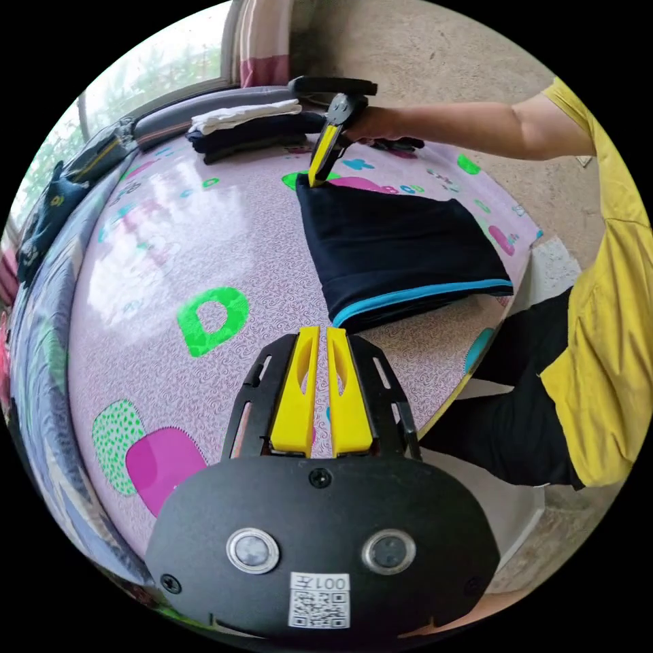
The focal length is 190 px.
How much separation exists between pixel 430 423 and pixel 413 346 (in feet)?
0.36

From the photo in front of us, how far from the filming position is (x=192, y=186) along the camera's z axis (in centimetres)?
35.8

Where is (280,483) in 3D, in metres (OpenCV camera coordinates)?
(-0.014, 0.044, 0.044)

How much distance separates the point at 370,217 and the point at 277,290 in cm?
21.8

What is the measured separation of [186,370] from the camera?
0.22m

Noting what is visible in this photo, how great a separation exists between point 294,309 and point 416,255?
0.711 feet

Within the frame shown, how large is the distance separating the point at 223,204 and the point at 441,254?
0.46 m

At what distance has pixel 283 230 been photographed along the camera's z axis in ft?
1.06

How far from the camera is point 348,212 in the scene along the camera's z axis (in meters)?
0.31

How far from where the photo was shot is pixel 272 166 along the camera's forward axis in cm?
41.7

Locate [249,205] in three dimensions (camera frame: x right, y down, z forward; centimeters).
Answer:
(-17.3, -26.9, 34.2)

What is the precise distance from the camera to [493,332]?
0.29m

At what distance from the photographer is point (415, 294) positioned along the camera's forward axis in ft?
0.70

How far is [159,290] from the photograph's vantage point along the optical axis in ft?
0.83

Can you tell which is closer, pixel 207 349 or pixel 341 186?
pixel 207 349

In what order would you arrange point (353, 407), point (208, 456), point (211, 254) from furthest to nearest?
point (211, 254)
point (208, 456)
point (353, 407)

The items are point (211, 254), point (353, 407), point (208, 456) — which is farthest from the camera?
point (211, 254)

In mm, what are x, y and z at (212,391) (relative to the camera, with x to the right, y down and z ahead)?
(-155, 79, 220)

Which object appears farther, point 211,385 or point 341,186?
point 341,186

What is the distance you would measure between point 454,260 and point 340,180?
1.204 ft

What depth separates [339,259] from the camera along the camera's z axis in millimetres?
267

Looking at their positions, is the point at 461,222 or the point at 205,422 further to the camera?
the point at 461,222

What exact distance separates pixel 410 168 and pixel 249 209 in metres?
0.68
